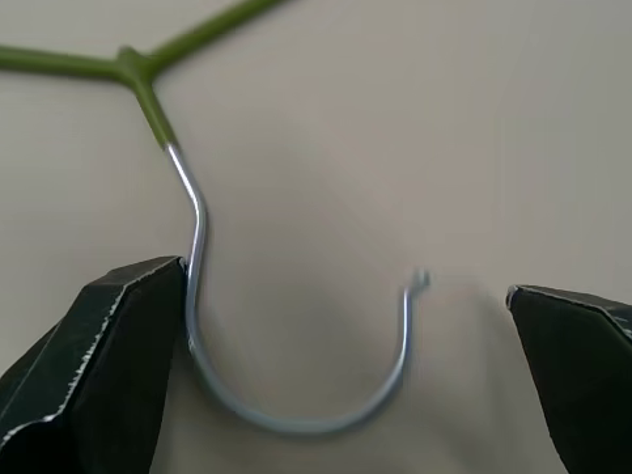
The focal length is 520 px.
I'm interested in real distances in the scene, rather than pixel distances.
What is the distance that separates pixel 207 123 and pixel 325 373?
0.198ft

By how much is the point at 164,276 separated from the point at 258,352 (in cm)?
2.7

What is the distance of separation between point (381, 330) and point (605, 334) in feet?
0.151

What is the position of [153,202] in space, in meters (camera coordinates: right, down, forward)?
(-0.034, -0.007, 0.109)

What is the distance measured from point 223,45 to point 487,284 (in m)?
0.083

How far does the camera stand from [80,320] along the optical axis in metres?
0.066

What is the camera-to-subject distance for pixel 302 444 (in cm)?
9.7

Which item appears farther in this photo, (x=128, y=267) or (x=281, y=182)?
(x=281, y=182)

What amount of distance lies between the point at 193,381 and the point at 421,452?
4.7 cm

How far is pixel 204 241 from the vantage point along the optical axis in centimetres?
10.7

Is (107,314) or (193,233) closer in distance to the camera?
(107,314)

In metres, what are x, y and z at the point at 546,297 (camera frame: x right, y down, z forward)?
(0.039, 0.010, 0.089)

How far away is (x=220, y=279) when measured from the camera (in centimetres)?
10.5

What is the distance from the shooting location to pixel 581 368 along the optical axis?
77 mm

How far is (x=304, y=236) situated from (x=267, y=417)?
0.125 feet

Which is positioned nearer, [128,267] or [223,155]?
[128,267]

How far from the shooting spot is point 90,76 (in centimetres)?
11.5

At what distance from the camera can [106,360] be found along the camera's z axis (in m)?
0.062

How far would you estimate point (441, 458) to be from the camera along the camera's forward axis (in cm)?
10.2

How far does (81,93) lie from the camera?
0.374 feet

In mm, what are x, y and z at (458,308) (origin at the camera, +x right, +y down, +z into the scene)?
(31, 16, 113)
